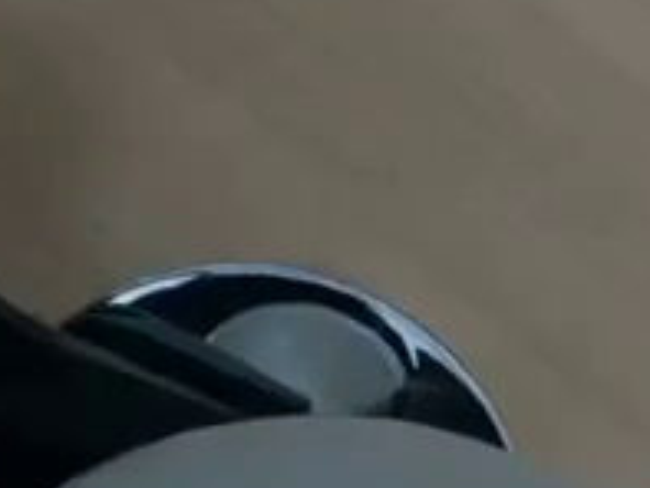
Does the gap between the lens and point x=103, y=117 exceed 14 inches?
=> no
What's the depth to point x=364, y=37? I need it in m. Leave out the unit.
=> 0.195
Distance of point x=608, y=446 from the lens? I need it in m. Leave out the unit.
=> 0.192
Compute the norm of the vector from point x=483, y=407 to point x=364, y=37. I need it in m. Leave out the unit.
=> 0.067
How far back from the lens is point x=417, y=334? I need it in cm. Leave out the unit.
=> 18.5
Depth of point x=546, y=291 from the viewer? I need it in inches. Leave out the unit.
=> 7.6
